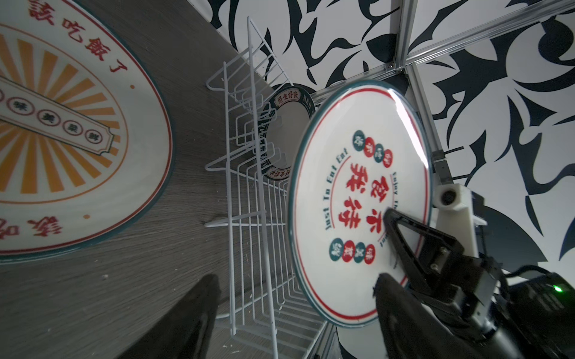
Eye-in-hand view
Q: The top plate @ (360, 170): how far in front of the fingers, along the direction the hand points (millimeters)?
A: That'd be 107 millimeters.
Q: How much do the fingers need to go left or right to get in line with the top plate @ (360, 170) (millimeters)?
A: I'd say 63 millimeters right.
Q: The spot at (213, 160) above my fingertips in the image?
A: Yes.
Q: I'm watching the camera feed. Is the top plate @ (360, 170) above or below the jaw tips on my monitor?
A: In the image, the top plate @ (360, 170) is above the jaw tips.
